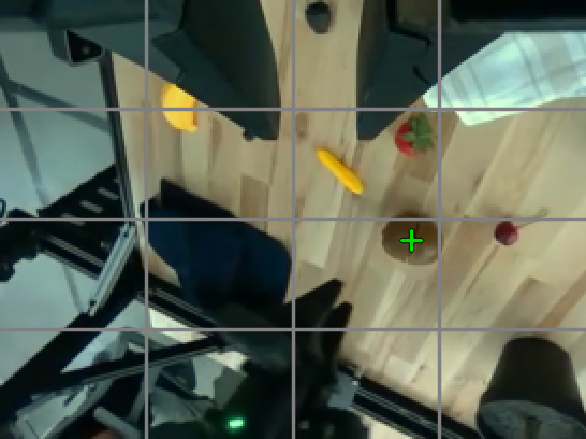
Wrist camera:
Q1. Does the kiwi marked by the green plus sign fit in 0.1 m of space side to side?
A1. yep

